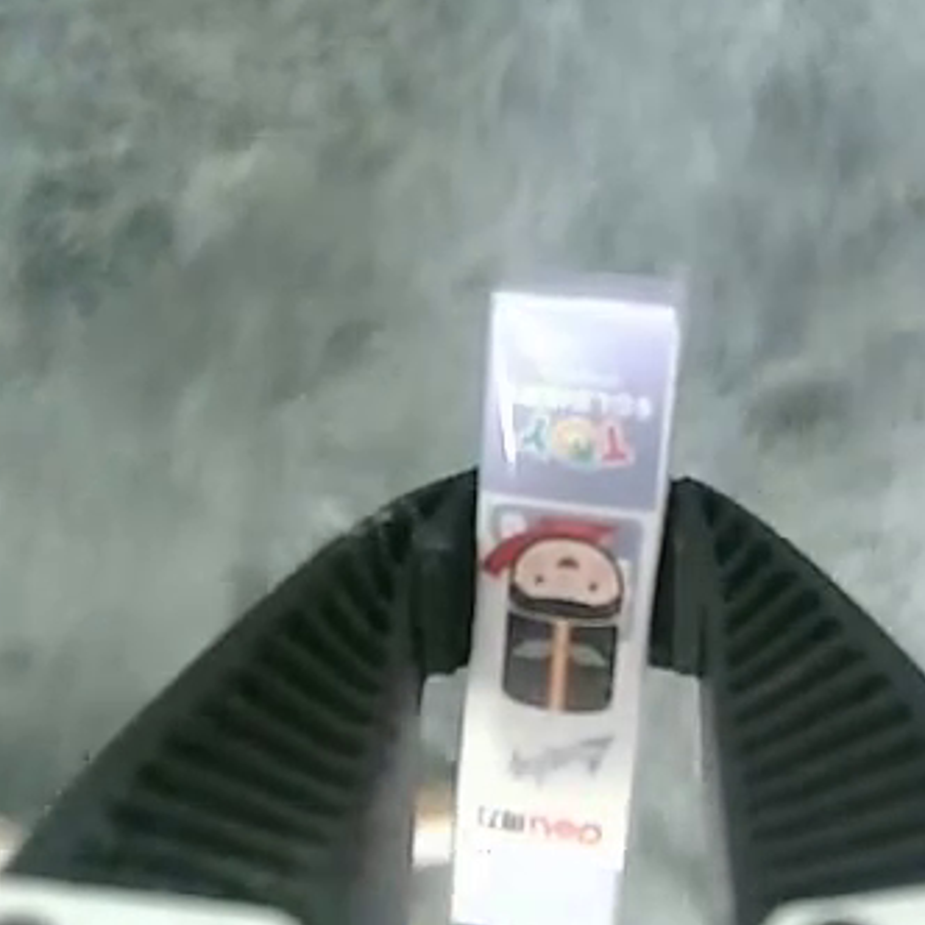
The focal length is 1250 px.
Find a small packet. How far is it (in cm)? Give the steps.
Pixel: (583, 355)
Opposite edges: (479, 602), (651, 614)
Size in pixels = sqrt((651 - 479)^2 + (614 - 602)^2) = 172 px
Real size ≈ 1.7 cm
Distance from the camera = focal length * real size / size in pixels = 1250 * 1.7 / 172 = 12.4 cm
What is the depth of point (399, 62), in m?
0.162
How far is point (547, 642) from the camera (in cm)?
12.5
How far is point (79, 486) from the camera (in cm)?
17.8
